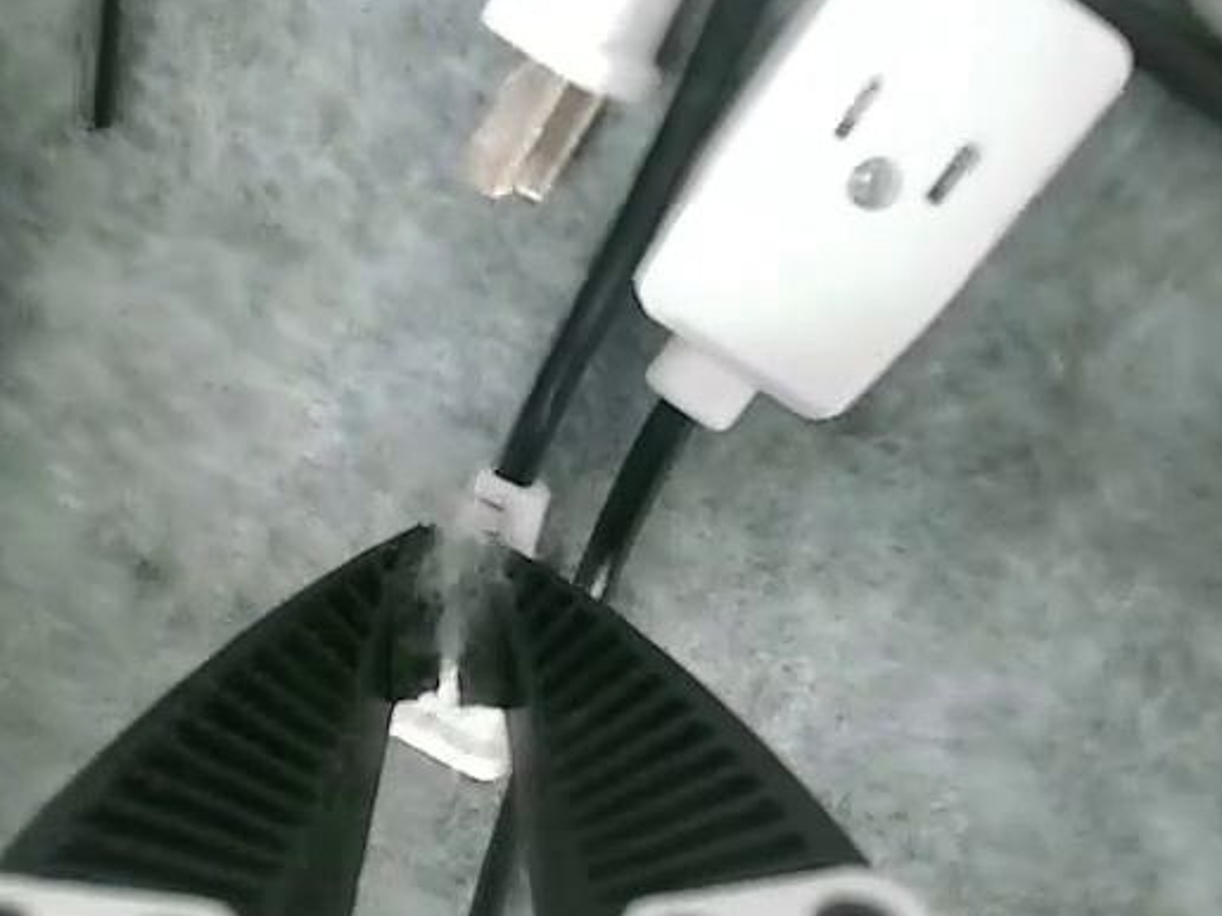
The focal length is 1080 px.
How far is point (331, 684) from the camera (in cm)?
10.2
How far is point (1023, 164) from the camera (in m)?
0.118
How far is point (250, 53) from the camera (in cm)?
13.8
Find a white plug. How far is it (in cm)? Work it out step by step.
Position in the image: (936, 79)
Edge pixels: (744, 96), (966, 277)
Apparent span = √((966 - 744)² + (277 - 96)²) = 286 px
Real span ≈ 3.2 cm
Distance from the camera = focal length · real span / apparent span = 1080 · 3.2 / 286 = 12.1 cm
